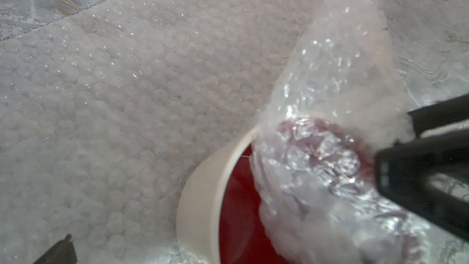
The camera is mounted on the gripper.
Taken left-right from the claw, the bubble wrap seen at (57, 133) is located 8.5 centimeters left.
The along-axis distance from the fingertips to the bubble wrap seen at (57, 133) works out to 6.6 centimeters.
